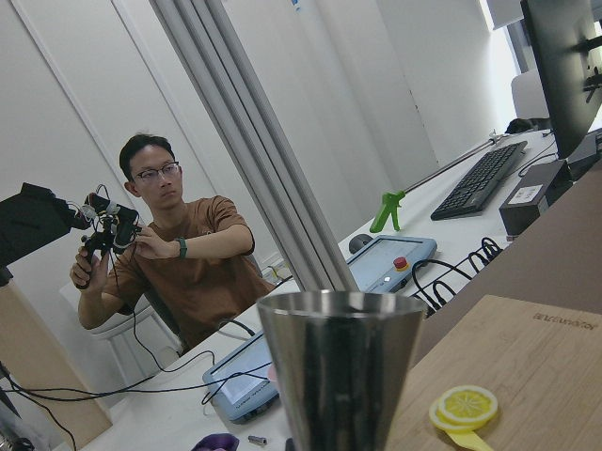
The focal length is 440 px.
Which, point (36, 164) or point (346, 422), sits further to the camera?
point (36, 164)

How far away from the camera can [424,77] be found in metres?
2.35

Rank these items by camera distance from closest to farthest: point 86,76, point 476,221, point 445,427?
point 445,427
point 476,221
point 86,76

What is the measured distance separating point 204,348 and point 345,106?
1.89 m

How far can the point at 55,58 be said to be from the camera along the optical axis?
2066mm

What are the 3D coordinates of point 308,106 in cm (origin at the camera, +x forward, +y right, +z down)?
(278.3, 4.7, -77.3)

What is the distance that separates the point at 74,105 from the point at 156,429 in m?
1.77

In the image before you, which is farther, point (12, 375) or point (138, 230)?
point (138, 230)

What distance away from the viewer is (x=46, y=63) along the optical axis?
6.736ft

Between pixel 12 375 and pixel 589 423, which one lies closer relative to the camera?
pixel 589 423

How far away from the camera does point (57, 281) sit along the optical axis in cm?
209.1

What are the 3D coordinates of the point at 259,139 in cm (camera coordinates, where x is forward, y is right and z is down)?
(47.9, -4.6, -9.7)

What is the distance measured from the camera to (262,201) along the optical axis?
0.49 m

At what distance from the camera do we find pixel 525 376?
1.491ft

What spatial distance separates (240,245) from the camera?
1.47 meters

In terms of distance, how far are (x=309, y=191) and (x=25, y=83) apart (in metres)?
2.07

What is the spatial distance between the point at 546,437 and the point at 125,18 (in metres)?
2.48

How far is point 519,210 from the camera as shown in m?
0.93

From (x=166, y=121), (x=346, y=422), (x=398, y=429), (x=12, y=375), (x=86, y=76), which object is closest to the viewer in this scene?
(x=346, y=422)

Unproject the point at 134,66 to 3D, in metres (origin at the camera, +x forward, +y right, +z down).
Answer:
(2.246, -0.856, -0.833)

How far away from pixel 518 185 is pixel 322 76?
184.6cm

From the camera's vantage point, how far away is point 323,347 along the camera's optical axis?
0.14 meters

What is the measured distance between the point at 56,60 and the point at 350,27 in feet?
4.88
